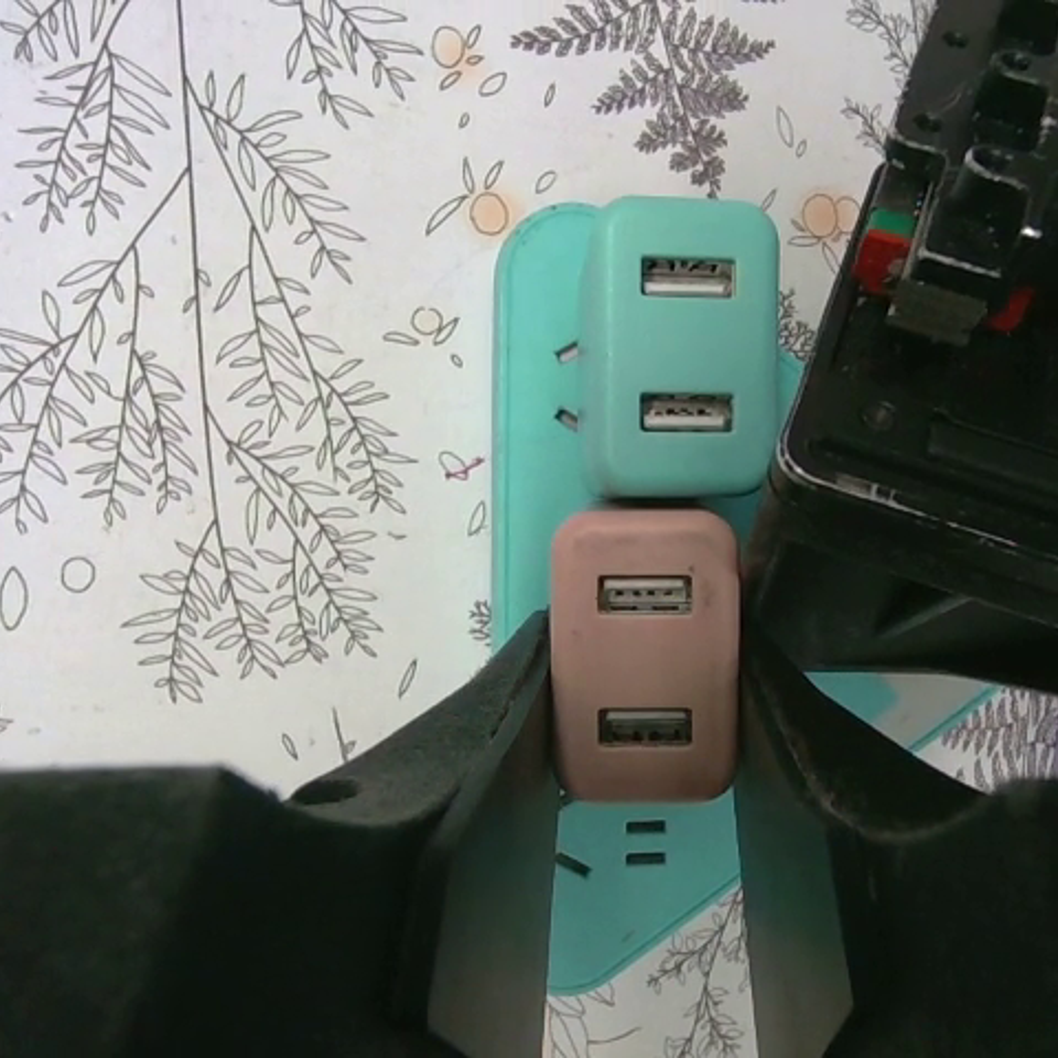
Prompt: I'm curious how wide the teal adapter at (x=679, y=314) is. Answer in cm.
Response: 2.7 centimetres

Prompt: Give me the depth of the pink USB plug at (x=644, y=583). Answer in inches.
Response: 4.5 inches

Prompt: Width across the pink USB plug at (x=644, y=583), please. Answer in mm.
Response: 25 millimetres

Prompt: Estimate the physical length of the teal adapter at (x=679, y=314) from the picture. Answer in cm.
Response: 3.9 centimetres

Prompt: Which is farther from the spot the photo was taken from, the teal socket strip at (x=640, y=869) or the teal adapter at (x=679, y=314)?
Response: The teal socket strip

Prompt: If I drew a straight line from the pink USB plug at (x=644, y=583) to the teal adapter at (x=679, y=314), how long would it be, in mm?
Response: 36 millimetres

